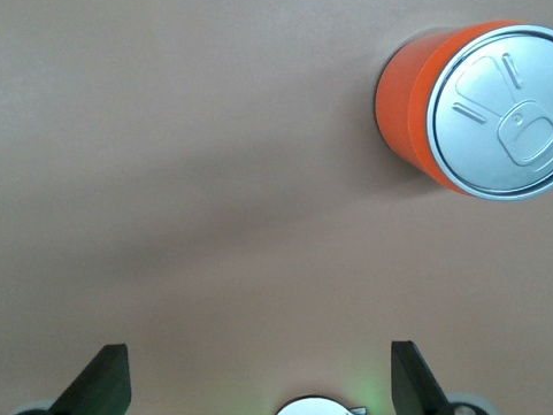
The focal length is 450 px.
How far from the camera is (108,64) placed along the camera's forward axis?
0.592 meters

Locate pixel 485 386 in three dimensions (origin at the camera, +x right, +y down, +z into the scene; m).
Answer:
(0.348, 0.298, 0.737)

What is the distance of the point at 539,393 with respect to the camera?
0.739 m

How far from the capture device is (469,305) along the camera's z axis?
69.2cm

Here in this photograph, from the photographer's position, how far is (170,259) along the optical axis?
0.677 m

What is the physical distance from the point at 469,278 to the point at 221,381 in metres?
0.429

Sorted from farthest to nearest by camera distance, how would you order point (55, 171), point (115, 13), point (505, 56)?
point (55, 171), point (115, 13), point (505, 56)

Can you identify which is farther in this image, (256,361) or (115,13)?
(256,361)

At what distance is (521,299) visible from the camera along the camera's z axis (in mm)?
687

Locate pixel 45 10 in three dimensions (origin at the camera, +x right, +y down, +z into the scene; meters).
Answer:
(-0.301, -0.256, 0.572)

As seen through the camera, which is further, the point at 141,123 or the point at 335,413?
the point at 335,413

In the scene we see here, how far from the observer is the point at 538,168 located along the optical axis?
16.59 inches

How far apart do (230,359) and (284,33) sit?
50.4 centimetres

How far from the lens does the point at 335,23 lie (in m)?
0.570

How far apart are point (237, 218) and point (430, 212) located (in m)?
0.283

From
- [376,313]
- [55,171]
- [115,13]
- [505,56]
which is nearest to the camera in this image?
[505,56]

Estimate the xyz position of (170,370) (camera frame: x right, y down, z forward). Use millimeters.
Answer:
(-171, 264, 737)

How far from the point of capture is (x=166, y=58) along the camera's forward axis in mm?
588

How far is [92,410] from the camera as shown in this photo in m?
0.126

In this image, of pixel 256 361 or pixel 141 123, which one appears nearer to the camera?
pixel 141 123

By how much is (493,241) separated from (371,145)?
24.1 centimetres

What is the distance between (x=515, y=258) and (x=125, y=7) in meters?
0.660

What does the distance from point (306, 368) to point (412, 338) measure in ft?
0.580
